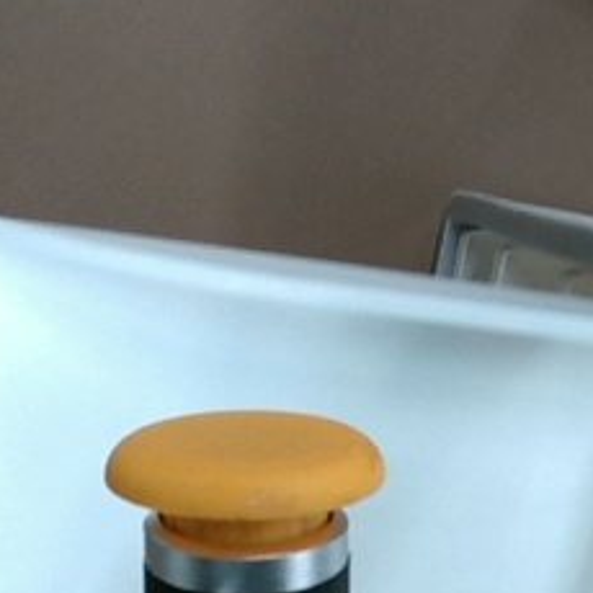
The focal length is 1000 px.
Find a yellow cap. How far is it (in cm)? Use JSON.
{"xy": [251, 480], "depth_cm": 14.2}
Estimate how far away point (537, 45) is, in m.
0.465
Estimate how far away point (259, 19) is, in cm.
45.0
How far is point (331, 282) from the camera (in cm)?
20.9
